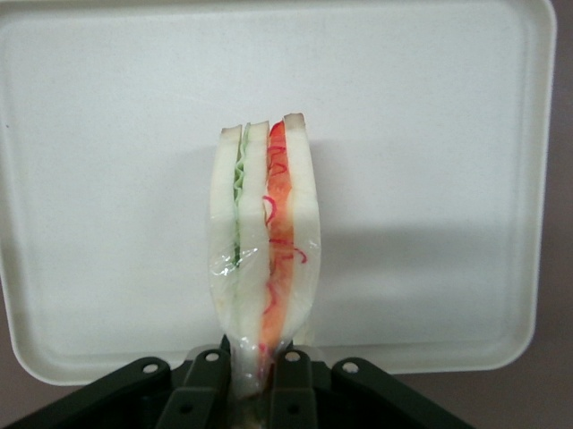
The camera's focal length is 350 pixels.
Say how much deeper the surface at x=386, y=260 sits than the surface at x=245, y=292.
1: 12.1 centimetres 2: 7.5 centimetres
Answer: 1
i need the depth for the cream tray seen at x=431, y=134
1: 11.0 centimetres 2: 24.0 centimetres
Answer: 2
Estimate how far from the lens the surface at x=126, y=231 is.
1: 17.6 centimetres 2: 25.1 centimetres
Answer: 2
What's the distance to the surface at x=313, y=120 from the camera position?
1: 51.0 centimetres 2: 23.9 centimetres 3: 11.2 centimetres 4: 109.1 centimetres
Answer: 2
Checking: how far is the surface at x=346, y=16 from my camera right now?
1: 36.3 centimetres 2: 22.9 centimetres 3: 14.4 centimetres
Answer: 2
